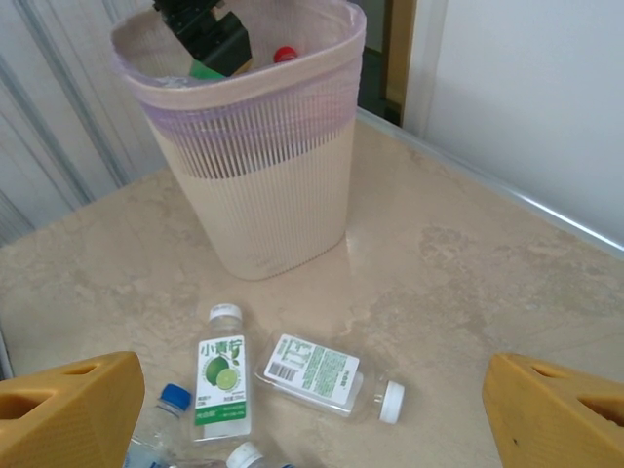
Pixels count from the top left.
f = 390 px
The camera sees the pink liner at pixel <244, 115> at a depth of 34.0 cm.
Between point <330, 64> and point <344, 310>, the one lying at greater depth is point <344, 310>.
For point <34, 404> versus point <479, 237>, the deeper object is point <479, 237>.
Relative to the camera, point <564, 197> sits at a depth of 64.6 cm.
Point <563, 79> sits 55.6 cm from the camera.
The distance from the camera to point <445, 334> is 47.0 cm.
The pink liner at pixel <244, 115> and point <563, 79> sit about 49.4 cm from each other.
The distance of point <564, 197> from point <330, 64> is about 52.0 cm.
